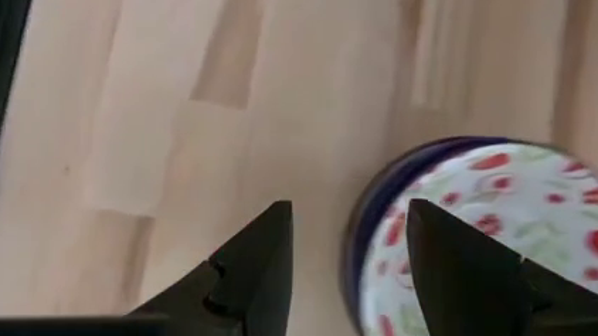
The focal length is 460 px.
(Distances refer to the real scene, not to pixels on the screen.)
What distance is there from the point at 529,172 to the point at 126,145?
0.681 feet

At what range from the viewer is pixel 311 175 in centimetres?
26.5

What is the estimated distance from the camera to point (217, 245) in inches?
10.32

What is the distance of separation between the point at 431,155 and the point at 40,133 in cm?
21.4

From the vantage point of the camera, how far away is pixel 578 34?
0.901ft

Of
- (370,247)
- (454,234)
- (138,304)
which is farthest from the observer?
(138,304)

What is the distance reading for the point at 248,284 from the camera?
6.7 centimetres

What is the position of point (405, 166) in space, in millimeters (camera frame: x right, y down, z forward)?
(46, -1, 196)

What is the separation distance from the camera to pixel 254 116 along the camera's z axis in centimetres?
26.6

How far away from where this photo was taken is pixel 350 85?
269mm

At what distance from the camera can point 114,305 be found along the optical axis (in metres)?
0.258

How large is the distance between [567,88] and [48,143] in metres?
0.308

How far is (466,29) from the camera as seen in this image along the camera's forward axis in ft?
0.894

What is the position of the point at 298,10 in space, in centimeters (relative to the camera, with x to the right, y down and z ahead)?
(0.0, -9.4, 26.9)

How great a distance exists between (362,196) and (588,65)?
0.536 feet

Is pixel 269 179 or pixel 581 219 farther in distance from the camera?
pixel 269 179

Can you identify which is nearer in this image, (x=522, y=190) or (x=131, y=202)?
(x=522, y=190)

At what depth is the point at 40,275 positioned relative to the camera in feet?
0.844

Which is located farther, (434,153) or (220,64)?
(220,64)

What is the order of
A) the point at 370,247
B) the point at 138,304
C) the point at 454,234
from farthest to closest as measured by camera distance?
the point at 138,304
the point at 370,247
the point at 454,234

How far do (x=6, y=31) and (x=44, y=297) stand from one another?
152 mm

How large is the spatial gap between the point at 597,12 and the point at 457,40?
9.3 cm

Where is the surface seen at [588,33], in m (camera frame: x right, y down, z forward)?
(0.181, -0.084, 0.275)
